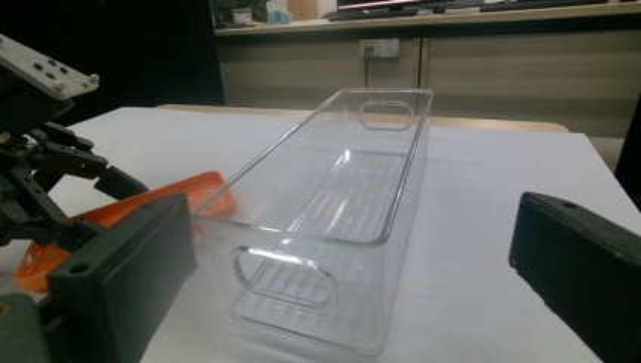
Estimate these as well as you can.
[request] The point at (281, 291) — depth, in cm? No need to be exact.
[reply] About 21 cm
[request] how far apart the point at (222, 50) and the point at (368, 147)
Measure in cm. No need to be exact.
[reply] About 160 cm
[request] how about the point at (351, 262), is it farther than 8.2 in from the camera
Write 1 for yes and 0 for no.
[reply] 0
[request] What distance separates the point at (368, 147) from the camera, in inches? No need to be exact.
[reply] About 15 in
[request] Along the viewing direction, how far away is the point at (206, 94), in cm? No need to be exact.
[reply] About 149 cm
